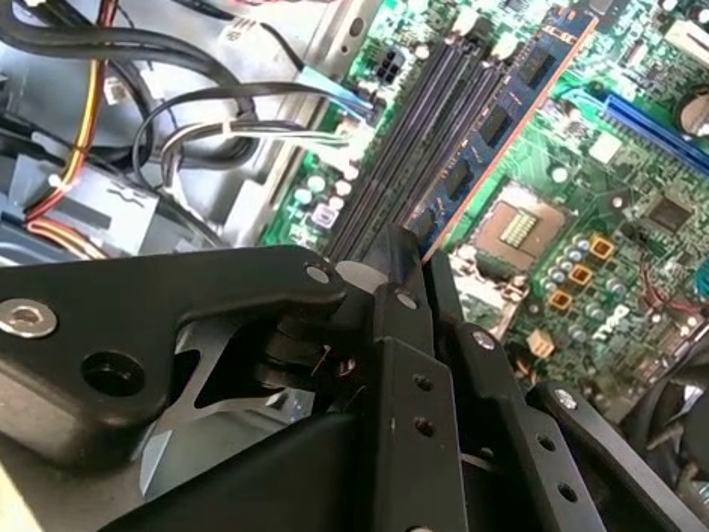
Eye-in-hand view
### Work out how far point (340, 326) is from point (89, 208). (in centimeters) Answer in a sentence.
The distance separating point (340, 326) and point (89, 208) is roughly 20.7 centimeters.

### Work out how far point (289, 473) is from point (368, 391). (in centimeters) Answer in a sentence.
The distance separating point (289, 473) and point (368, 391) is roughly 2.1 centimeters.

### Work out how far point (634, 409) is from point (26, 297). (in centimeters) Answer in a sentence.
The distance separating point (634, 409) and point (26, 297) is roughly 31.2 centimeters.

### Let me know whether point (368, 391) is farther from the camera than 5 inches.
no

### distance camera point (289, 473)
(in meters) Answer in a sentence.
Point (289, 473) has a depth from the camera of 0.072 meters.

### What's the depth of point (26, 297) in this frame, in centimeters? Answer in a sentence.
The range from the camera to point (26, 297) is 7.2 centimeters.

